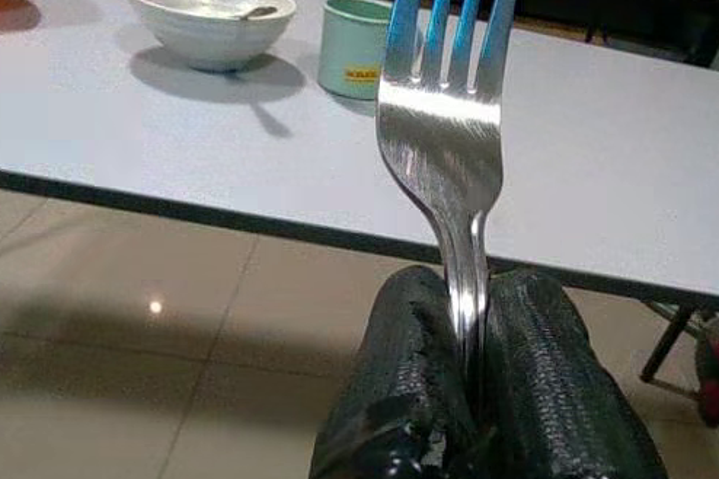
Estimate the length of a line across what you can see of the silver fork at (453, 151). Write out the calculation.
True size ≈ 2.5 cm
Opposite edges: (379, 143), (499, 156)
Apparent size = sqrt((499 - 379)^2 + (156 - 143)^2) = 121 px
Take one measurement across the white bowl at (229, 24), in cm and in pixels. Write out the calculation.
True size ≈ 12.0 cm
Opposite edges: (140, 15), (285, 30)
Apparent size = sqrt((285 - 140)^2 + (30 - 15)^2) = 146 px
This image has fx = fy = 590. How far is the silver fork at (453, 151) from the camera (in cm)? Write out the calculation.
Depth = focal length * true size / apparent size = 590 * 2.5 / 121 = 12.2 cm
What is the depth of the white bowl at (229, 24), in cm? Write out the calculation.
Depth = focal length * true size / apparent size = 590 * 12.0 / 146 = 48.5 cm
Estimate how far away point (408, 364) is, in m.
0.064
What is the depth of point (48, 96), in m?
0.451
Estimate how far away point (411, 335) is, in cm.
6.9
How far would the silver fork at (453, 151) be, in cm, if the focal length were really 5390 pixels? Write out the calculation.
Depth = focal length * true size / apparent size = 5390 * 2.5 / 121 = 111.4 cm
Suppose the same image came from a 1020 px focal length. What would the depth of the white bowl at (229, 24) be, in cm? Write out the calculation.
Depth = focal length * true size / apparent size = 1020 * 12.0 / 146 = 83.8 cm
